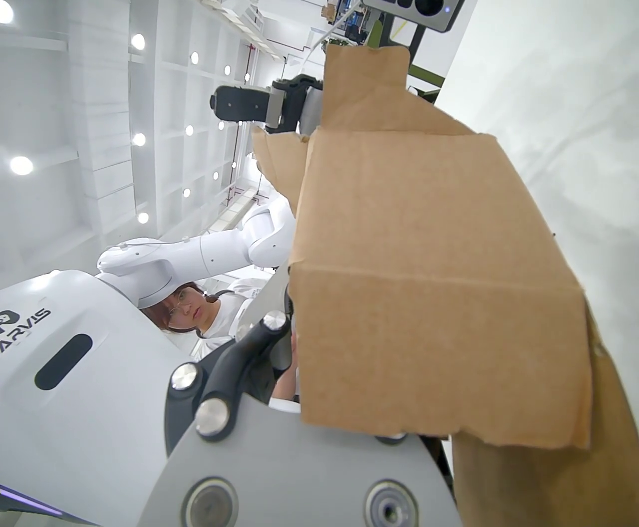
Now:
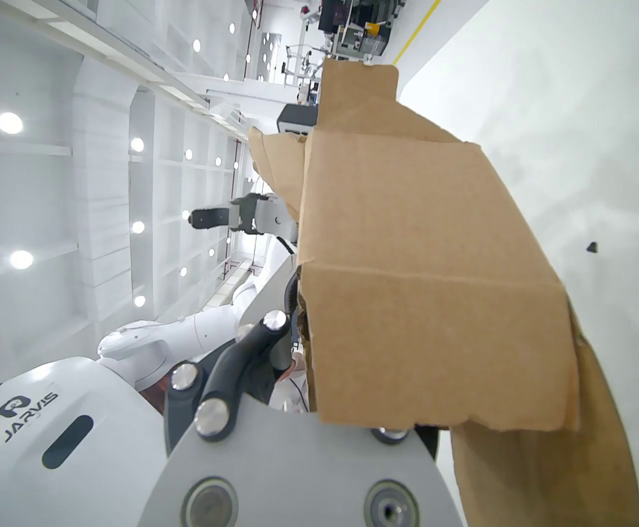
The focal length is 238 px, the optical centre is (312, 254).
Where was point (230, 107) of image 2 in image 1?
[246, 2]
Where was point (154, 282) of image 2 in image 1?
[157, 200]
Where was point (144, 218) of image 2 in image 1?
[145, 130]
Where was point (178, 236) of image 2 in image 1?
[181, 154]
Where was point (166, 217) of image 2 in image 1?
[169, 131]
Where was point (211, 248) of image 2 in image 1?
[216, 172]
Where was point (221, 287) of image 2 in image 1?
[224, 213]
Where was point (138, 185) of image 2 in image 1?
[138, 91]
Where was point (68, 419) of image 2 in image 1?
[63, 338]
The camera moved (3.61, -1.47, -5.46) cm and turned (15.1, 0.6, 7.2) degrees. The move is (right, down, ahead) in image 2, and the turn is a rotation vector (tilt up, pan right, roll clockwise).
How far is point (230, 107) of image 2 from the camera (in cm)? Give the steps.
Same point in image 1: (246, 2)
Lens distortion: too large to triangulate
Depth by eye: about 486.7 cm
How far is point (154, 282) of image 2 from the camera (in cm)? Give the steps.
Same point in image 1: (157, 200)
Lens distortion: small
Without the rotation = (157, 200) rotated by (-15.1, -0.6, -7.2) degrees = (154, 283)
Shift in y = 283 - 282 = 1 px, too small to triangulate
Depth by eye: about 466.6 cm
